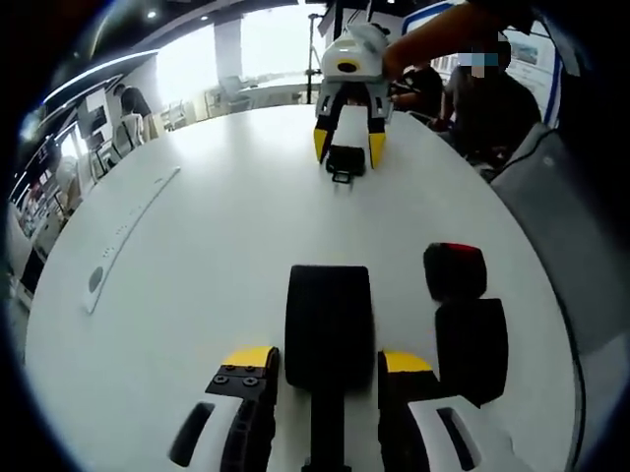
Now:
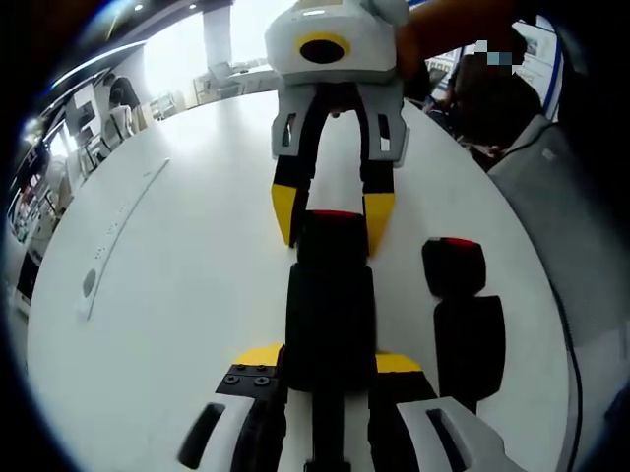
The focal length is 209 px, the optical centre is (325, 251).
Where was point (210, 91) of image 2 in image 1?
[220, 105]
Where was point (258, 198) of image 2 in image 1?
[264, 206]
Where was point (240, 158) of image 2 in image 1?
[249, 169]
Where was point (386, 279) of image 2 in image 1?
[385, 283]
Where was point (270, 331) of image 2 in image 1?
[268, 330]
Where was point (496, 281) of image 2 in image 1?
[497, 285]
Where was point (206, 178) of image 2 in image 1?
[215, 187]
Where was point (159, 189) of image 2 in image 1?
[170, 195]
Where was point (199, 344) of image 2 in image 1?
[200, 340]
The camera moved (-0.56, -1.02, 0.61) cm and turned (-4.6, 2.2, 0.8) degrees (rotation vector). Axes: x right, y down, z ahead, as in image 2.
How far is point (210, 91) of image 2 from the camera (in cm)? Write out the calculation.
Match in image 1: (220, 105)
Lens distortion: too large to triangulate
Estimated depth ≈ 221.7 cm
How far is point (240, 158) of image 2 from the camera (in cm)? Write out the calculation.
Match in image 1: (249, 169)
Lens distortion: too large to triangulate
Estimated depth ≈ 26.1 cm
